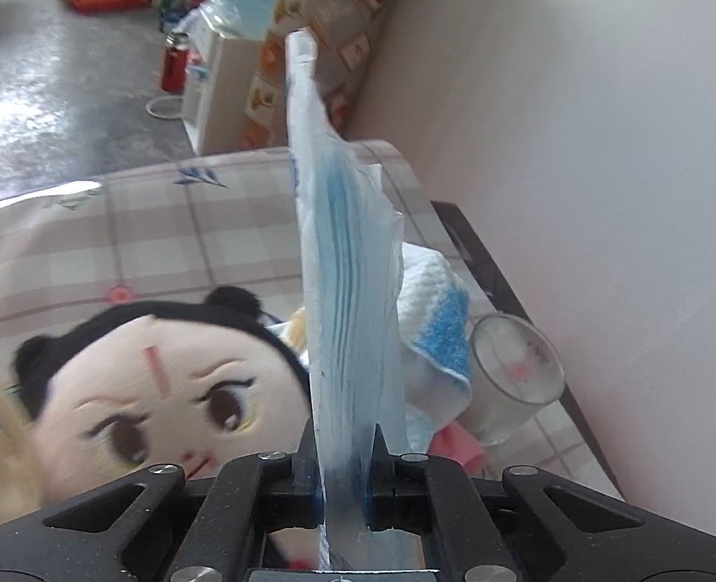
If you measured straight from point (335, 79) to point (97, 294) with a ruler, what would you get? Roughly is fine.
about 66 centimeters

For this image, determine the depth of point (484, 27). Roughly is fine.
about 65 centimeters

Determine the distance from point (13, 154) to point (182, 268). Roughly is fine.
about 100 centimeters

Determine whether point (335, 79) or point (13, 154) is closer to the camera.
point (335, 79)

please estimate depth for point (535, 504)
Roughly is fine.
about 8 centimeters

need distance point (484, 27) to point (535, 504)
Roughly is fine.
about 73 centimeters

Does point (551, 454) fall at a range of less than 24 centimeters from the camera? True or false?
false

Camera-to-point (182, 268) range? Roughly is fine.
about 37 centimeters

